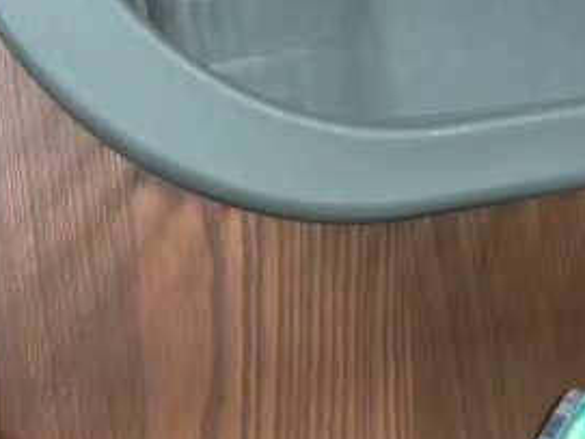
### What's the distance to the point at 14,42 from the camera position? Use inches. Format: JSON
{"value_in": 4.2}

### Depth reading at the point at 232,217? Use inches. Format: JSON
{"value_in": 15.5}

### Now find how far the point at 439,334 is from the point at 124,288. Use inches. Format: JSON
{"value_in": 7.2}

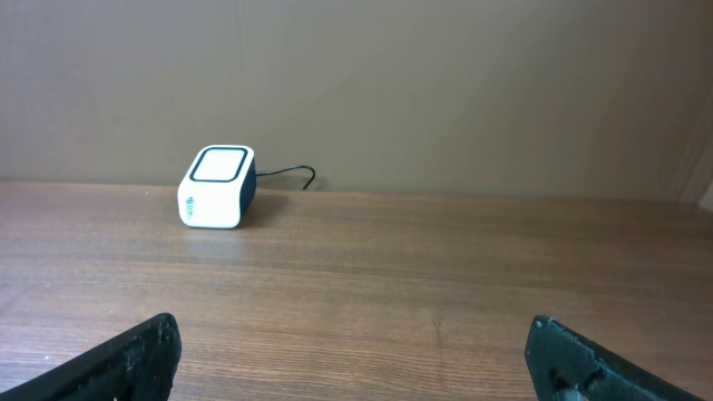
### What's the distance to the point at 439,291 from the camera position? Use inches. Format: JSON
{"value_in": 15.6}

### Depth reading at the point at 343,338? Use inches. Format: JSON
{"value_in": 13.2}

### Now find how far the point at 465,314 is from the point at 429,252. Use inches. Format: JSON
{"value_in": 4.5}

